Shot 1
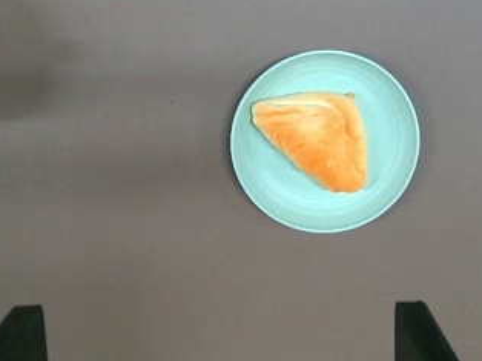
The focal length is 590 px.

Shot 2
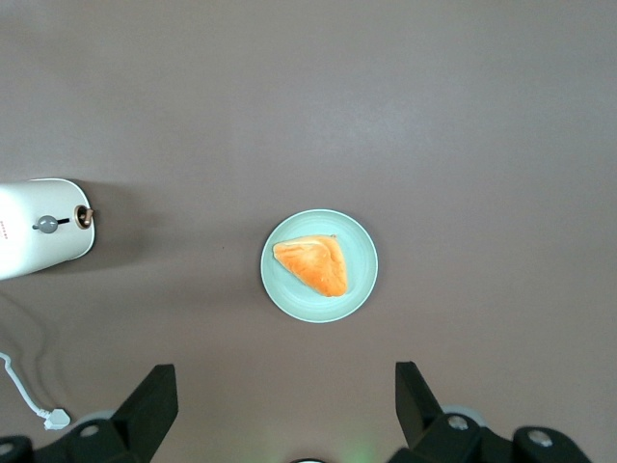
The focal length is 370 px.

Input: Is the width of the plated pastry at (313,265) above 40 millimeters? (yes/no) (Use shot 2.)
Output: Yes
